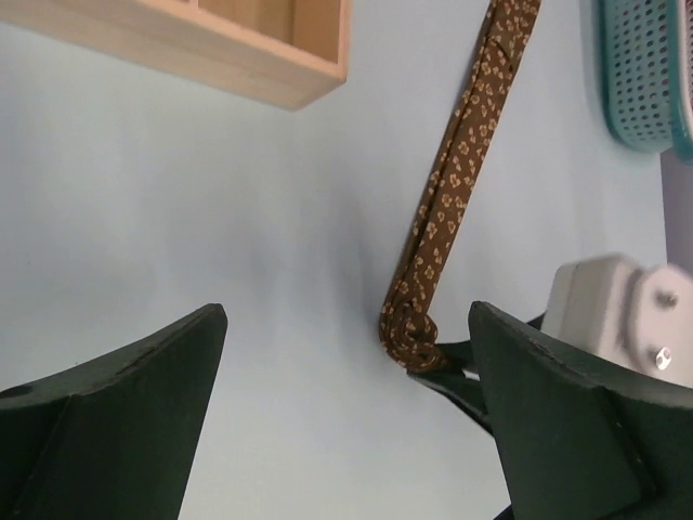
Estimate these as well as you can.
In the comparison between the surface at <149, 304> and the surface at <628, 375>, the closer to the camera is the surface at <628, 375>.
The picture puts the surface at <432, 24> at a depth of 336 millimeters.
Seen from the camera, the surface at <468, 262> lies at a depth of 360 millimeters.
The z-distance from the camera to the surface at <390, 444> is 308 millimeters.
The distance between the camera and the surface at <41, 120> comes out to 185 millimeters.
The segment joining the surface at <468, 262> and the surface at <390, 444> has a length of 160 millimeters.
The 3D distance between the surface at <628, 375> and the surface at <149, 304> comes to 200 millimeters.
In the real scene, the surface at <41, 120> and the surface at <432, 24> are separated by 283 millimeters, point to point.
